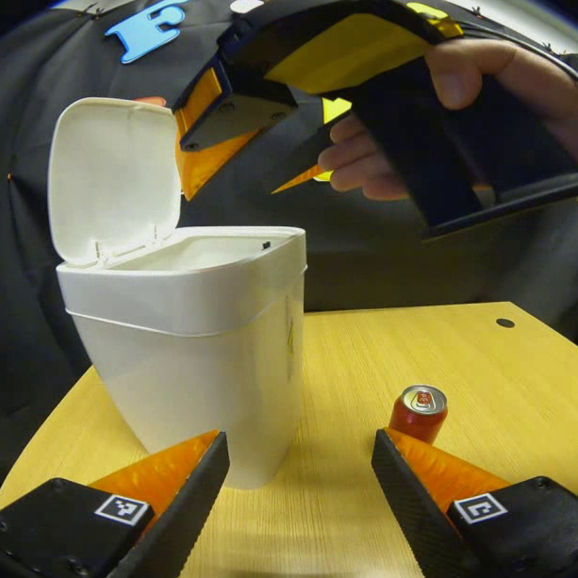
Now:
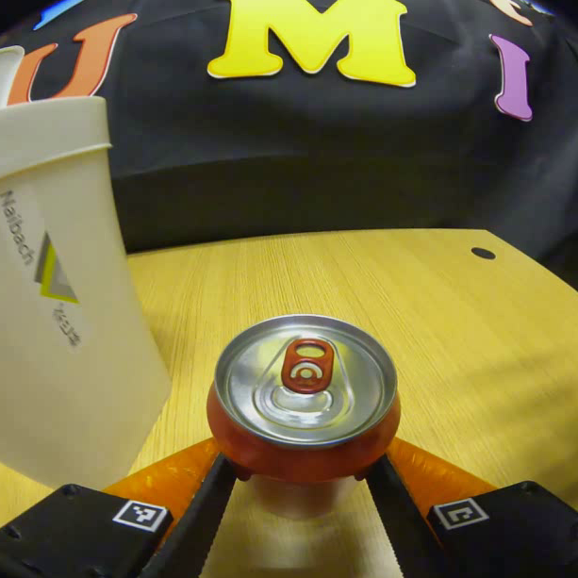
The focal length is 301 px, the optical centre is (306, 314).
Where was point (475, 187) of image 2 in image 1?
[499, 268]
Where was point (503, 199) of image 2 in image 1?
[525, 272]
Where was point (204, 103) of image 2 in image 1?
[306, 207]
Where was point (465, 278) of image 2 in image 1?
[491, 344]
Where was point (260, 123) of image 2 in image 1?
[347, 227]
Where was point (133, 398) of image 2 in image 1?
[289, 413]
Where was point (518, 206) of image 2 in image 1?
[536, 276]
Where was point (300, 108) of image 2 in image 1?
[372, 215]
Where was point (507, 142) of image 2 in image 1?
[529, 223]
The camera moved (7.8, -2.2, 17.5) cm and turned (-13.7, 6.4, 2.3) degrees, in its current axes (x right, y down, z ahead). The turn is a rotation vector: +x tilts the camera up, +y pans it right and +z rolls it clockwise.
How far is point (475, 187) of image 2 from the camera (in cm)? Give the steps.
Match in image 1: (499, 268)
Lens distortion: too large to triangulate
Depth by eye: about 50.7 cm
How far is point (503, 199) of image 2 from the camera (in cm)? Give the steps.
Match in image 1: (525, 272)
Lens distortion: too large to triangulate
Depth by eye: about 53.3 cm
